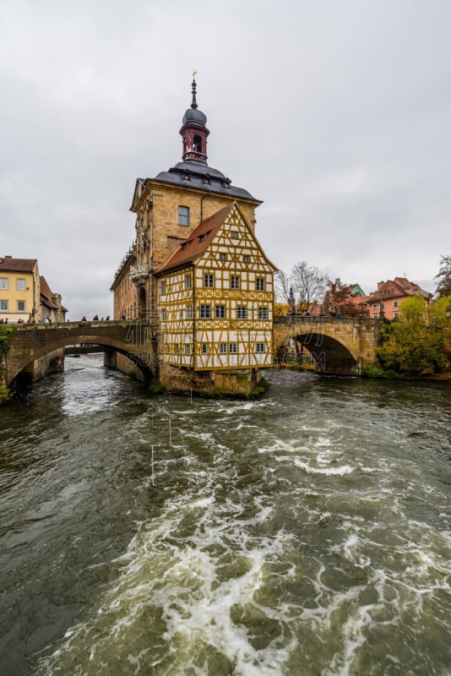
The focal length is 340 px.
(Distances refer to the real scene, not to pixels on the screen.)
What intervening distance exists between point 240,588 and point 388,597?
212 centimetres

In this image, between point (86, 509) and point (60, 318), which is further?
point (60, 318)

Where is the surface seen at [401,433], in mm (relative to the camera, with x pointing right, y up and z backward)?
(6456, -3515, -12555)

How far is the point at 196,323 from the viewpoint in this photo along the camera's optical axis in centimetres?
1764

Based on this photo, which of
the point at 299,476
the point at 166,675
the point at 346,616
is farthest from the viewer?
the point at 299,476

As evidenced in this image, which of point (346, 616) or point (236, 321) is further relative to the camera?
point (236, 321)

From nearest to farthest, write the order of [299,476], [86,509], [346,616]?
1. [346,616]
2. [86,509]
3. [299,476]

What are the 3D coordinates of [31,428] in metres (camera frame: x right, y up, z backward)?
(-7.64, -3.58, -13.50)

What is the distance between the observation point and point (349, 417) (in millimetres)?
14961

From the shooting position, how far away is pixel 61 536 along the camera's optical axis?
21.4ft

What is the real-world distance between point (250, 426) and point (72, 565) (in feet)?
28.0

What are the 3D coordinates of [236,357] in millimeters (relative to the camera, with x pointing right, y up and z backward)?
(576, -1037, -18688)

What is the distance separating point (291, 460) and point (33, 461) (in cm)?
765

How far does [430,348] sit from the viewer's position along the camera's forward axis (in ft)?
87.1

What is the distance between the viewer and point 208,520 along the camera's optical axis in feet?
22.8

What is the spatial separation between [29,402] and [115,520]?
1387 cm

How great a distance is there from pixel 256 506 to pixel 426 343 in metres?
24.4

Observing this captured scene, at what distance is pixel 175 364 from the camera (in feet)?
64.7

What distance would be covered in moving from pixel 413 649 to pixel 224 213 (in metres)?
18.1

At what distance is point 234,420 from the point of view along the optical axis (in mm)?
14312

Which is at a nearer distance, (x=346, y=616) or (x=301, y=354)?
(x=346, y=616)

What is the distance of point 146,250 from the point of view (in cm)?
2406

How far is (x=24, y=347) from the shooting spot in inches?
699
